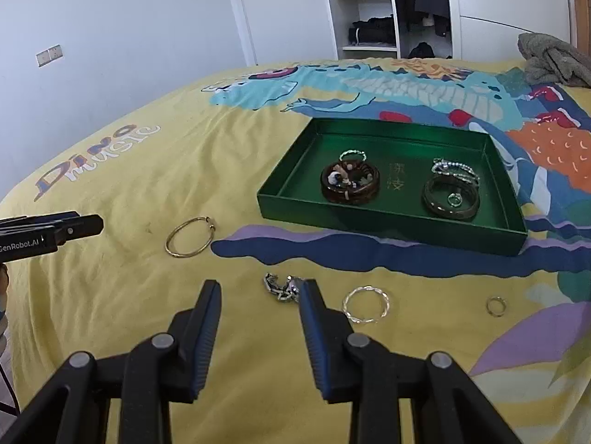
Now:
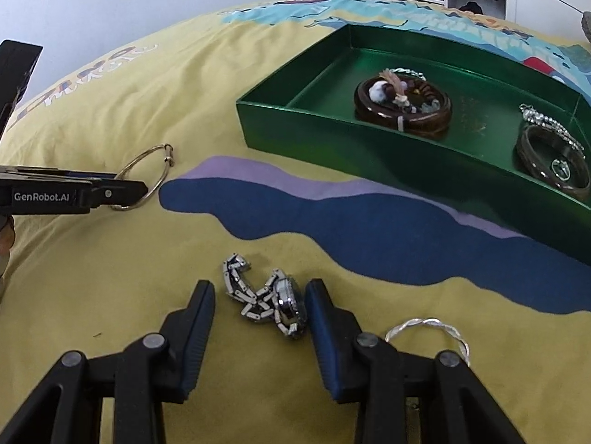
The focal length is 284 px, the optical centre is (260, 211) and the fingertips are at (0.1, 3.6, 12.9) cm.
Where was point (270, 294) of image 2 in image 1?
[288, 287]
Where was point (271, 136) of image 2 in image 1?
[276, 211]
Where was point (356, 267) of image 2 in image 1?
[329, 265]
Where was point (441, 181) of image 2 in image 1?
[370, 224]
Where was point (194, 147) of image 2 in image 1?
[227, 218]
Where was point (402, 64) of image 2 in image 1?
[352, 145]
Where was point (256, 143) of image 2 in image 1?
[268, 215]
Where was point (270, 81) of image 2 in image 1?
[271, 177]
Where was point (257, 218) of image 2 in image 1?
[277, 254]
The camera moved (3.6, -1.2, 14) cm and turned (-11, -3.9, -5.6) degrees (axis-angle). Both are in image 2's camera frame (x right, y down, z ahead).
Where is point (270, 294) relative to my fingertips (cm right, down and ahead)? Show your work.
Match in image 1: (288, 287)
Lens distortion: small
With the camera's turn undone = (288, 287) rotated by (11, 3.9, 5.6) degrees = (302, 234)
Parallax in y = 234 - 294 = -60 px
Pixels from centre = 234 - 211 = 23 px
Depth = (focal length * move down - pixels from centre * move ahead) / parallax = (284 * (-1.2) - 23 * 14) / (-60) = (-340.8 - 322) / (-60) = -662.8 / (-60) = 11.0 cm
Right of the camera = (x - centre x) * depth / focal length = (270 - 260) * 11.0 / 284 = 0.4 cm
Down from the camera = (y - centre y) * depth / focal length = (294 - 211) * 11.0 / 284 = 3.2 cm
Offset = (right, down, depth) - fingertips = (0.4, 3.2, 11.0) - (0.1, 3.6, 12.9) = (0.3, -0.4, -1.9) cm
Is that point where the fingertips would close? yes
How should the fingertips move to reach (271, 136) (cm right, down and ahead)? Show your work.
Match in image 1: (276, 211)
Lens distortion: small
With the camera's turn undone = (276, 211) rotated by (11, 3.9, 5.6) degrees = (299, 158)
Parallax in x = 299 - 271 = 28 px
Pixels from centre = 299 - 260 = 39 px
Depth = (focal length * move right - pixels from centre * move ahead) / parallax = (284 * 3.6 - 39 * 14) / 28 = (1022.4 - 546) / 28 = 476.4 / 28 = 17.0 cm
Right of the camera = (x - centre x) * depth / focal length = (271 - 260) * 17.0 / 284 = 0.7 cm
Down from the camera = (y - centre y) * depth / focal length = (136 - 211) * 17.0 / 284 = -4.5 cm
Offset = (right, down, depth) - fingertips = (0.7, -4.5, 17.0) - (0.1, 3.6, 12.9) = (0.6, -8.1, 4.1) cm
Is that point where the fingertips would close? no
